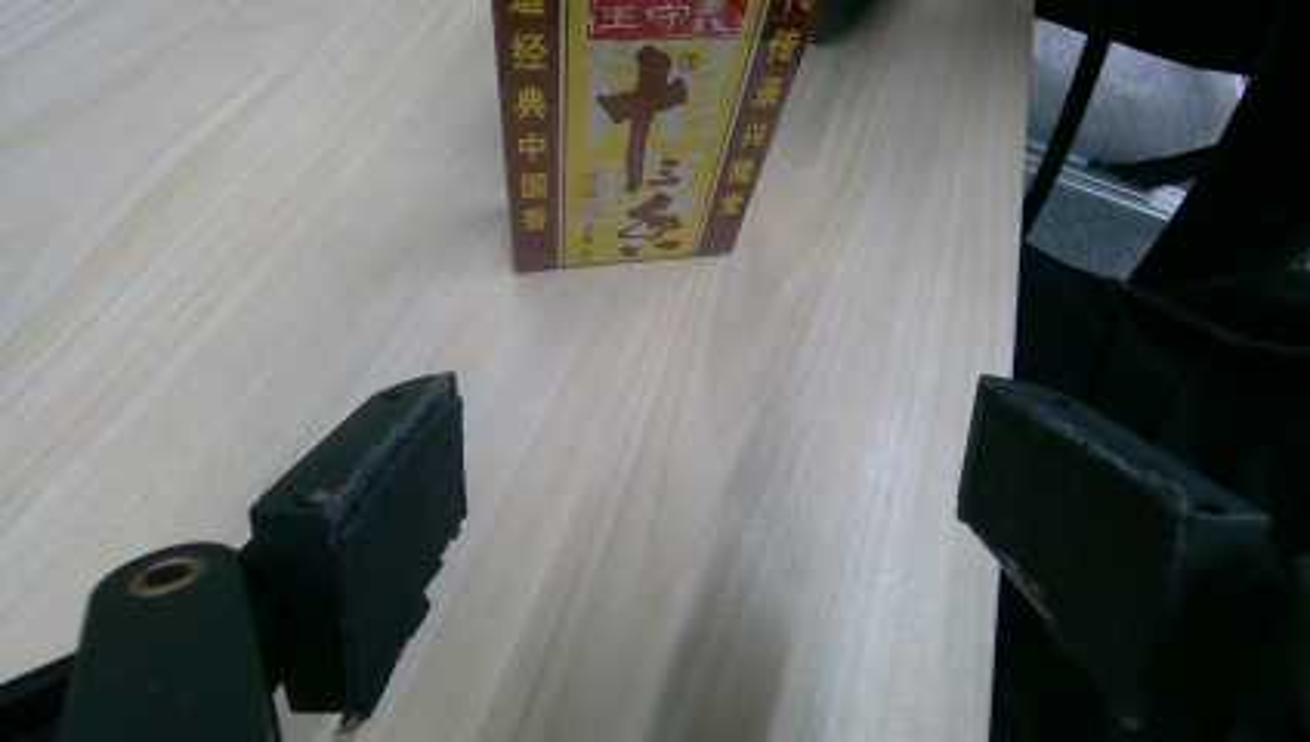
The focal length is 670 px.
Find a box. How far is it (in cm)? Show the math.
Pixel: (644, 81)
Opposite edges: (505, 136), (770, 136)
Size in the image = 770 − 505 = 265 px
Actual size ≈ 5.7 cm
Distance = focal length × actual size / size in the image = 670 × 5.7 / 265 = 14.4 cm
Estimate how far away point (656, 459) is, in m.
0.15
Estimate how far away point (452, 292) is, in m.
0.17
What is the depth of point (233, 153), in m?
0.18
